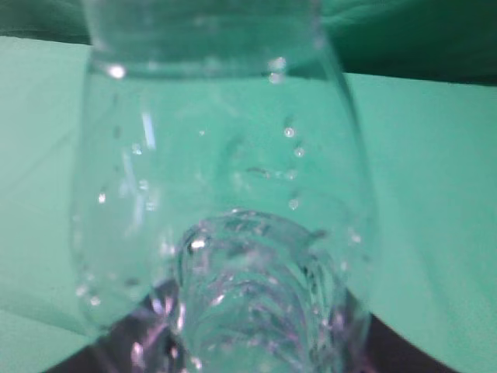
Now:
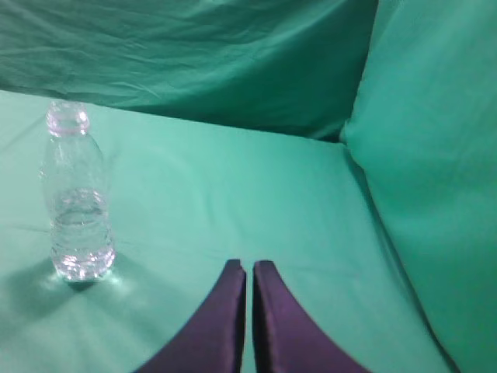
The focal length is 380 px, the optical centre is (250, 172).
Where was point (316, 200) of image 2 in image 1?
out of view
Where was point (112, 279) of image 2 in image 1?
out of view
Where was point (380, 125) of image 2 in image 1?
out of view
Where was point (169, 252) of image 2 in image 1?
out of view
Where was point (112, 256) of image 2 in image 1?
out of view
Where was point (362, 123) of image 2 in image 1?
out of view
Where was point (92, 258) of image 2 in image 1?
out of view
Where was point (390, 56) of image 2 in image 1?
out of view
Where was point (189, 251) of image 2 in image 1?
out of view
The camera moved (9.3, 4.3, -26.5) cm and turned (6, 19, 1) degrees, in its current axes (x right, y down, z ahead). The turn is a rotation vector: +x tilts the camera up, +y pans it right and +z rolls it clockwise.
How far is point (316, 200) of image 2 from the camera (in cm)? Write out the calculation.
Match in image 1: out of view, so can't triangulate
Estimated depth ≈ 54.3 cm
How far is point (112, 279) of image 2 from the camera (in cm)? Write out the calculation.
Match in image 1: out of view, so can't triangulate
Estimated depth ≈ 38.5 cm
